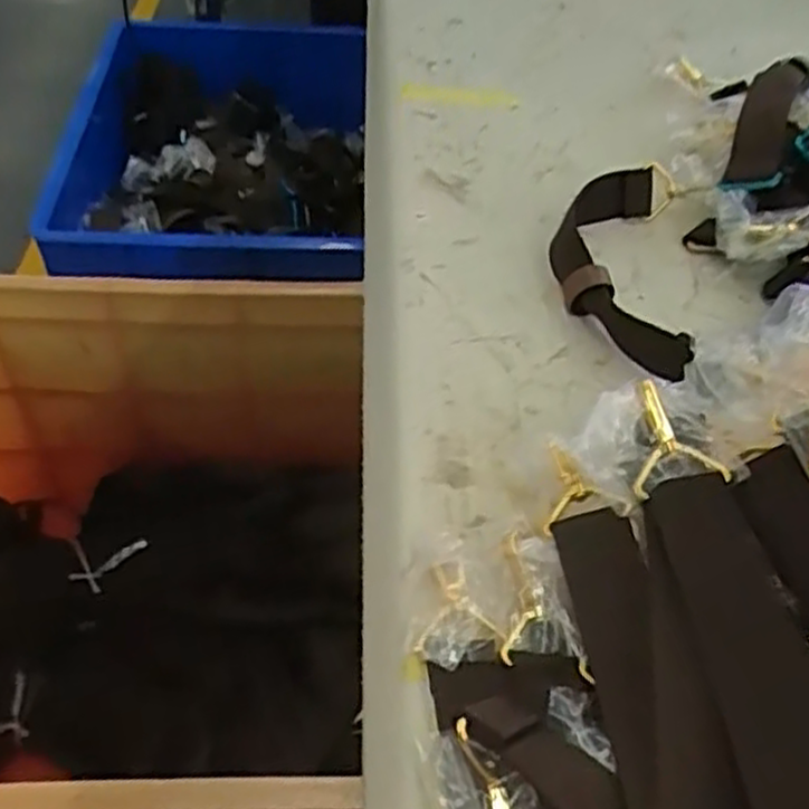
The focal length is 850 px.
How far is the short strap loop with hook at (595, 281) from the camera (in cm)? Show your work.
Edge pixels: (616, 170), (665, 380)
Physical size ≈ 14.6 cm
Apparent size = √((665 − 616)² + (380 − 170)²) = 216 px
Depth = focal length × physical size ÷ apparent size = 850 × 14.6 ÷ 216 = 57.5 cm
